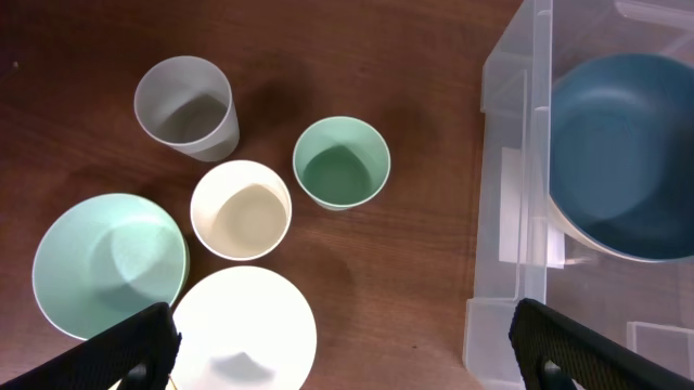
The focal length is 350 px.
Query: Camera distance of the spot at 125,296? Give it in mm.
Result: roughly 324 mm
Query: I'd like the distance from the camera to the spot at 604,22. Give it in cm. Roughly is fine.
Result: roughly 34 cm
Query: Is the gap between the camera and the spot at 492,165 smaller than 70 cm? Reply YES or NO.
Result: YES
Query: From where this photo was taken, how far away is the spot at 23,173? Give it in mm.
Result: roughly 341 mm
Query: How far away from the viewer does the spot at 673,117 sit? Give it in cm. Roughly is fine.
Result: roughly 35 cm
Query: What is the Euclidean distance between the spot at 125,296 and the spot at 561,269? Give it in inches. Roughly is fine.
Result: roughly 17 in
